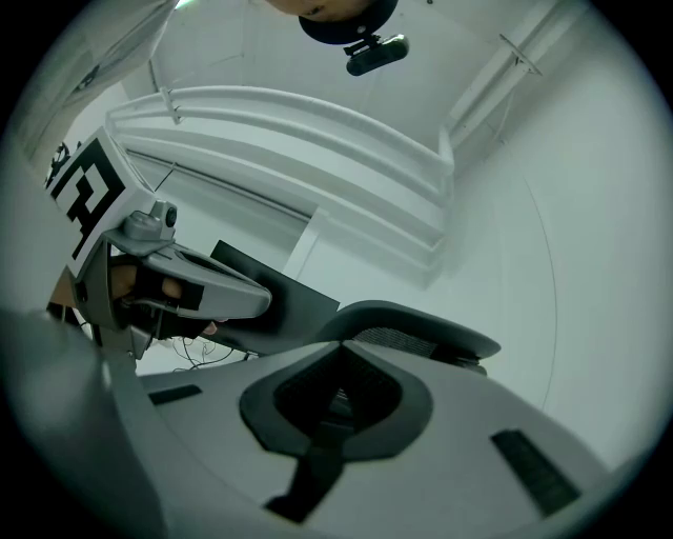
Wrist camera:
(1) Looking at this photo, what's the depth of point (x=365, y=220), in m?
Solution: 1.172 meters
(2) For the log: distance between point (x=373, y=247) and point (x=374, y=222), in m?
Solution: 0.196 meters
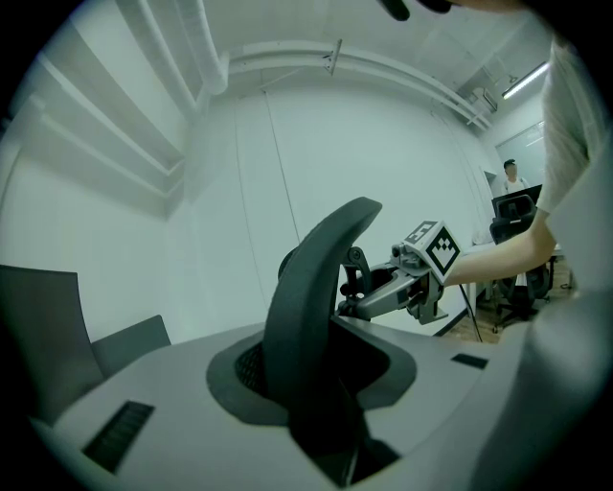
(3) Looking at this photo, what's the depth of point (x=393, y=236), in m?
Solution: 0.975 meters
(4) For the log: distance between point (x=388, y=203) and point (x=393, y=236), in m?
Solution: 0.254 meters
